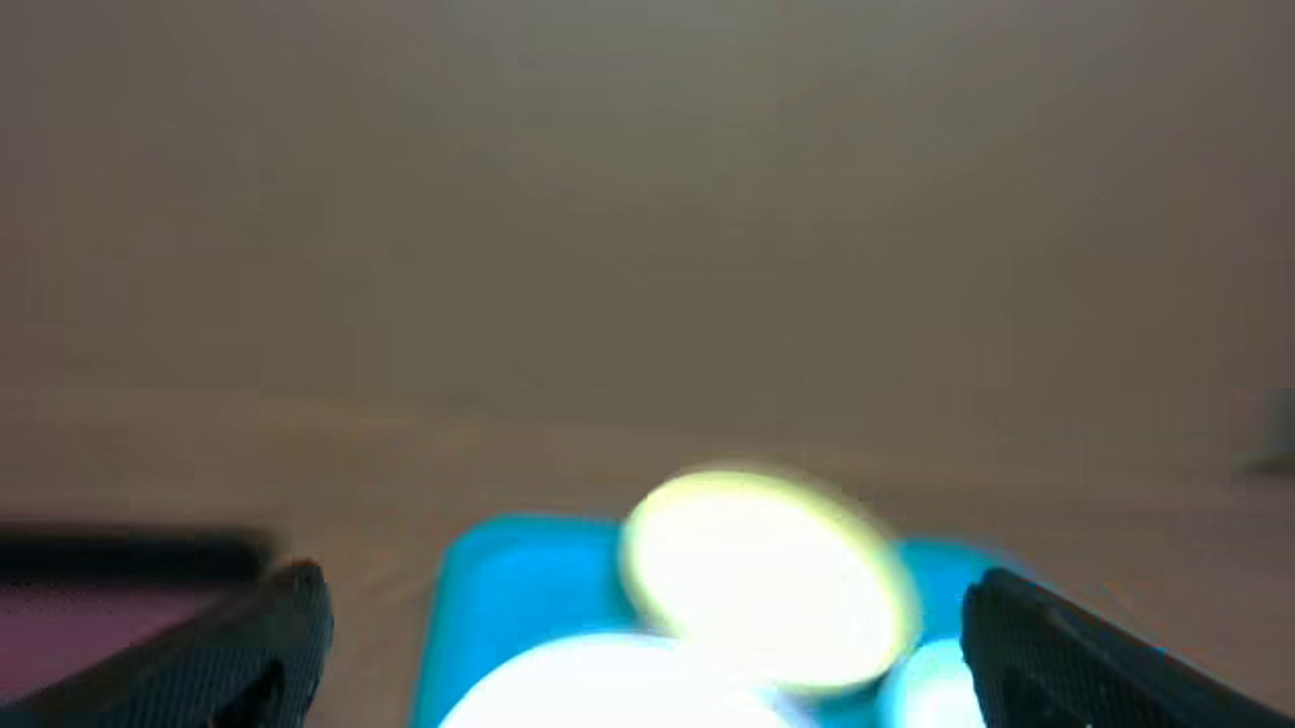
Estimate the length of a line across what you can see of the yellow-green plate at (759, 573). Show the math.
Physical size ≈ 19.0 cm
Edges: (635, 509), (912, 648)
Size in pixels = √((912 − 635)² + (648 − 509)²) = 310 px
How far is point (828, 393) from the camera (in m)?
0.714
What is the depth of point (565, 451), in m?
0.586
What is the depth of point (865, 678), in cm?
36.0
